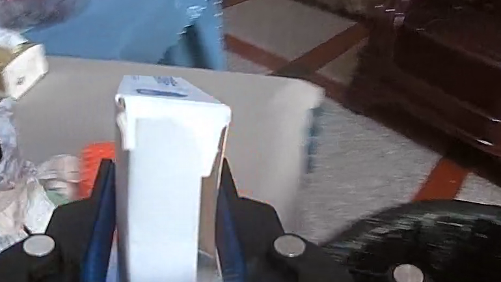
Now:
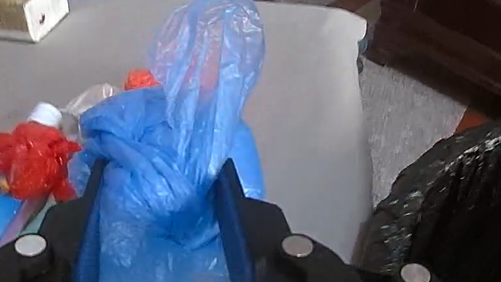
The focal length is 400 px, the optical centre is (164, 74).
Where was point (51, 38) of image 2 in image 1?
[28, 97]
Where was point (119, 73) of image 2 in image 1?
[80, 143]
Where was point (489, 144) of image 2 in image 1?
[404, 223]
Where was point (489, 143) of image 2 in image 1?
[404, 222]
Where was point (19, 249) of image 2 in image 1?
on the gripper
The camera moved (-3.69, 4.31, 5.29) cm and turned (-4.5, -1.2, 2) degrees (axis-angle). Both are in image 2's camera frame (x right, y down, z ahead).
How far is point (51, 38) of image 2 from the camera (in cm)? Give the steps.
Same point in image 1: (28, 97)
Lens distortion: too large to triangulate
Depth ≈ 49.7 cm
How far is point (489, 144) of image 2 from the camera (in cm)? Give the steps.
Same point in image 1: (404, 223)
Lens distortion: too large to triangulate
Depth ≈ 22.8 cm
